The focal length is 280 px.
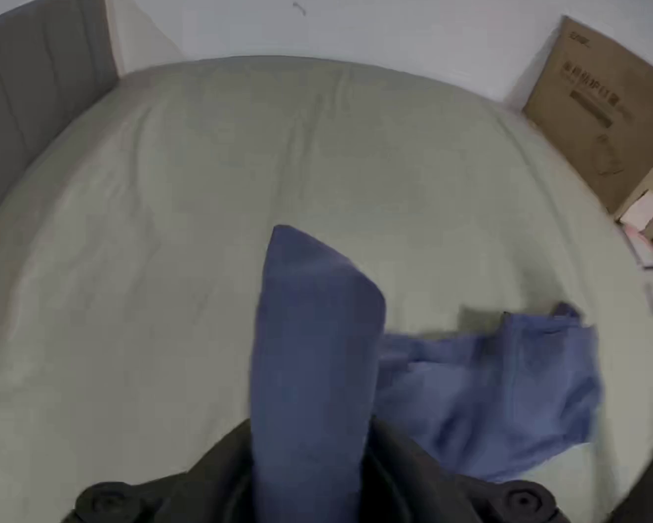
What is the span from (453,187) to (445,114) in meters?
0.33

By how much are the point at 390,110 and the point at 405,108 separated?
5.4cm

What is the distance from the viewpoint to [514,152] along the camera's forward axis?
0.57m

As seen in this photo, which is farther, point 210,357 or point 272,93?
point 272,93

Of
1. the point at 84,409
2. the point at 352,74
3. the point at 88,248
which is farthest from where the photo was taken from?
the point at 352,74

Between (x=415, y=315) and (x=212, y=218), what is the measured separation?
0.812ft

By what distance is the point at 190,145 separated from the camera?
39.1cm

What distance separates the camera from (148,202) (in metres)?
0.31

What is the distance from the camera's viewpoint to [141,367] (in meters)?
0.20

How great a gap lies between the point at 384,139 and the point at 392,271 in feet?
0.93

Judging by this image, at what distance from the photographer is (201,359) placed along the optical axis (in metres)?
0.21

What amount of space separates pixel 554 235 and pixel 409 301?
1.179 feet

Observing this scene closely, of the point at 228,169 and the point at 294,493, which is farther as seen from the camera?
the point at 228,169

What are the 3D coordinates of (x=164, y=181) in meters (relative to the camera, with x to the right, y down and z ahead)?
(-0.220, -0.113, 0.335)

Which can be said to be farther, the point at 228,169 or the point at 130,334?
the point at 228,169

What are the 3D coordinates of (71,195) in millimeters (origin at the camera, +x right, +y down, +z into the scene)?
(-388, -109, 305)

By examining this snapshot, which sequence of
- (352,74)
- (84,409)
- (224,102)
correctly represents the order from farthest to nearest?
(352,74) → (224,102) → (84,409)

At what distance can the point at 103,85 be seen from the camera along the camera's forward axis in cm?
54.1

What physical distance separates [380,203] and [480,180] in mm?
232

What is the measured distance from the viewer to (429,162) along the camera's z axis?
0.44 m

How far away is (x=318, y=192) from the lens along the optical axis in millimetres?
353

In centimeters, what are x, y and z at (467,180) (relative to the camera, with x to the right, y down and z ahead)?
(23.9, -13.9, 43.0)

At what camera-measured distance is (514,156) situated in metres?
0.55
